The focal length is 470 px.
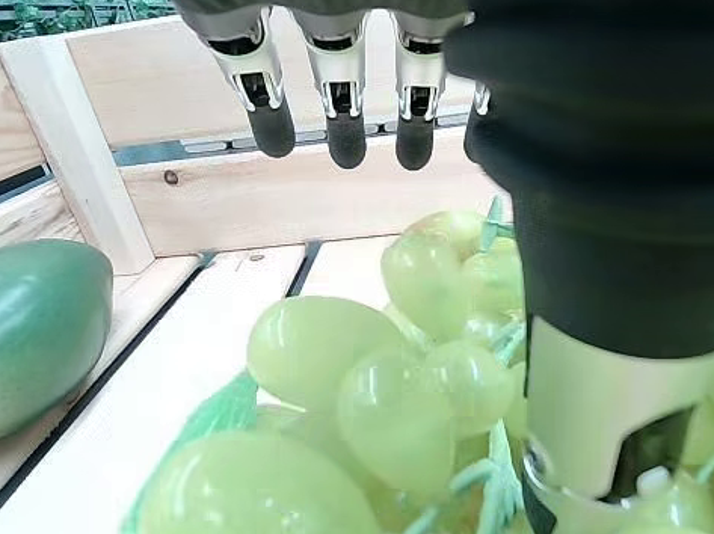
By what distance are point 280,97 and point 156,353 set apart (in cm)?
16.5

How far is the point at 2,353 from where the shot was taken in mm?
192

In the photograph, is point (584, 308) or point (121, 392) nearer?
point (584, 308)

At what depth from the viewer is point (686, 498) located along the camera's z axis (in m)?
0.093

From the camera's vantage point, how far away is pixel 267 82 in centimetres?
14.8

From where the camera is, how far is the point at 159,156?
331mm

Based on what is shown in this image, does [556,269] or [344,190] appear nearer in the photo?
[556,269]

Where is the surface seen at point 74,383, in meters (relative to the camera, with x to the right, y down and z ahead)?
(-0.122, 0.052, 0.220)

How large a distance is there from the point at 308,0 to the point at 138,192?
29.5 centimetres

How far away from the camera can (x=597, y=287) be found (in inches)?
2.25

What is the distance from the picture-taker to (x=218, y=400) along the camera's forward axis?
14.2 cm

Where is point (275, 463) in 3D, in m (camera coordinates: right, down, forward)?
(-0.014, 0.035, 0.085)

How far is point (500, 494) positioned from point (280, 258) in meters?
0.260

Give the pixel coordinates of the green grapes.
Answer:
(373, 424)

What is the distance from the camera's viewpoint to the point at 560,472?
0.077 metres

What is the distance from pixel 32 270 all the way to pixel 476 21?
0.756 ft

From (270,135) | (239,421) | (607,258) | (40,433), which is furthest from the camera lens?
(40,433)

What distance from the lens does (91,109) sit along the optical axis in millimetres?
320
